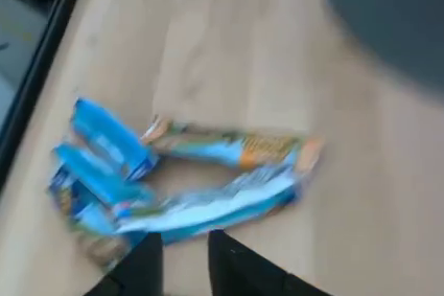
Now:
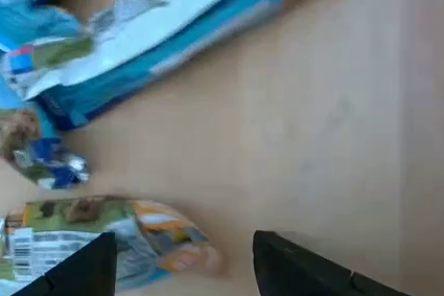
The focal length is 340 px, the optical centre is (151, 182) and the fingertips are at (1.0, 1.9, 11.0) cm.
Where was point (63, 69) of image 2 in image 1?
[147, 221]
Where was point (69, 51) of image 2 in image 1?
[151, 213]
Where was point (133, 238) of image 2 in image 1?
out of view
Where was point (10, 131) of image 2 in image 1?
[111, 249]
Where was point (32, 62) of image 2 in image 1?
[129, 213]
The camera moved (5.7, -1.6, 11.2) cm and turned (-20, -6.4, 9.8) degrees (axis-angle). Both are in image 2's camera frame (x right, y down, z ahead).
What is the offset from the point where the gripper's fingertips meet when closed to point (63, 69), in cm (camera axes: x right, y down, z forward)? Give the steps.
Same point in image 1: (147, 221)
Lens distortion: small
With the camera's turn undone = (147, 221) rotated by (20, 6.4, -9.8) degrees = (182, 98)
Shift in x = 182 − 63 = 119 px
Pixels from centre = 182 − 151 = 31 px
Depth = (focal length × move right − pixels from centre × move ahead) / shift = (340 × 5.7 − 31 × 11.2) / 119 = (1938 − 347.2) / 119 = 1590.8 / 119 = 13.4 cm
Right of the camera = (x − centre x) × depth / focal length = (63 − 151) × 13.4 / 340 = -3.5 cm
Down from the camera = (y − centre y) × depth / focal length = (69 − 182) × 13.4 / 340 = -4.5 cm
Offset = (right, down, depth) − fingertips = (-3.5, -4.5, 13.4) − (1.0, 1.9, 11.0) = (-4.5, -6.4, 2.4) cm
Between the fingers? no
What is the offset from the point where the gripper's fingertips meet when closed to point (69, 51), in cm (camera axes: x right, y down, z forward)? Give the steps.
Same point in image 1: (151, 213)
Lens distortion: small
With the camera's turn undone = (151, 213) rotated by (20, 6.4, -9.8) degrees = (185, 89)
Shift in x = 185 − 69 = 116 px
Pixels from centre = 185 − 151 = 34 px
Depth = (focal length × move right − pixels from centre × move ahead) / shift = (340 × 5.7 − 34 × 11.2) / 116 = (1938 − 380.8) / 116 = 1557.2 / 116 = 13.4 cm
Right of the camera = (x − centre x) × depth / focal length = (69 − 151) × 13.4 / 340 = -3.2 cm
Down from the camera = (y − centre y) × depth / focal length = (51 − 182) × 13.4 / 340 = -5.2 cm
Offset = (right, down, depth) − fingertips = (-3.2, -5.2, 13.4) − (1.0, 1.9, 11.0) = (-4.2, -7.1, 2.4) cm
Between the fingers? no
